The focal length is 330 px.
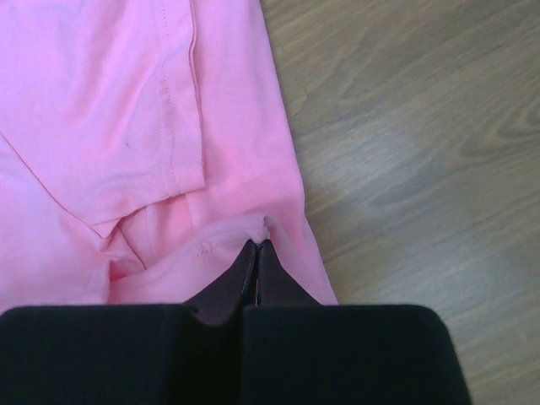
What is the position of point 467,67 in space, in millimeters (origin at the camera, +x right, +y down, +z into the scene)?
(111, -78, 186)

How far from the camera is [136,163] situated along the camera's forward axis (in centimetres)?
19.4

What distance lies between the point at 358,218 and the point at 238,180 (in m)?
0.073

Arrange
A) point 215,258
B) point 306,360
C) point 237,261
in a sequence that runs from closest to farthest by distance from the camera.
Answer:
point 306,360 → point 237,261 → point 215,258

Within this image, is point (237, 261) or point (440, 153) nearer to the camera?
point (237, 261)

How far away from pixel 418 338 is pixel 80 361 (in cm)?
3.2

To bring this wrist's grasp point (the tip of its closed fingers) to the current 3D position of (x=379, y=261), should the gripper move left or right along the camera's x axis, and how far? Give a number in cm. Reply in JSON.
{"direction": "right", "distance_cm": 6.8}

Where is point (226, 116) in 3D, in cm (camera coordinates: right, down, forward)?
(-2.7, -5.1, 19.3)

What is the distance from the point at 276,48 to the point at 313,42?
22 millimetres

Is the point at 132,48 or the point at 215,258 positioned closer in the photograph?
the point at 215,258

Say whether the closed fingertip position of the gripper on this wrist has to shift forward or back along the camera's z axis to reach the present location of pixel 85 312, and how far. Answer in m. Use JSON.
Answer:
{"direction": "back", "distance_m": 0.115}

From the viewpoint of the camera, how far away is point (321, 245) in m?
0.196

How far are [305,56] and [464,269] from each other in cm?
15.5

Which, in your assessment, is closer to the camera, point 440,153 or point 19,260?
point 440,153

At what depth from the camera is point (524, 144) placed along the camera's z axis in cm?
18.3

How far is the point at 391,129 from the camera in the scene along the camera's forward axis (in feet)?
0.627

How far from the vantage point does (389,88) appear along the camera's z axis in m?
0.191

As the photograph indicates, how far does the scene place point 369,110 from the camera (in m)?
0.192

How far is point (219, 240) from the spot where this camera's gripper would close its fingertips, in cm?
3.0

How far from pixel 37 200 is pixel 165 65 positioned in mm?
118

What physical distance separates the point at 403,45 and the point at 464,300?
15.0 cm

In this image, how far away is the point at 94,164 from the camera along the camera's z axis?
200 millimetres

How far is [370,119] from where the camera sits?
7.58 inches

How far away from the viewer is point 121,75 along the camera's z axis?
0.656 feet

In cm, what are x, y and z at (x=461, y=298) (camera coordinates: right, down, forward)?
(10.8, 5.4, 18.7)

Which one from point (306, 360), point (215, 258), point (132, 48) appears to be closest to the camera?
point (306, 360)

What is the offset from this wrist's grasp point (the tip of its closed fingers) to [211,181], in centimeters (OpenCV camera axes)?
(-2.9, -3.3, 4.4)
